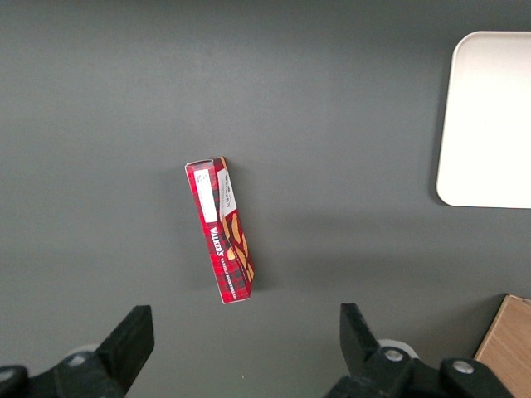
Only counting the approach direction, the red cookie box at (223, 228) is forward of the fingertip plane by 30.6 cm.
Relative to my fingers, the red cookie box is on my left.
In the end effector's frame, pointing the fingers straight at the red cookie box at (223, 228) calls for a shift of 5.1 cm left and 3.5 cm down.
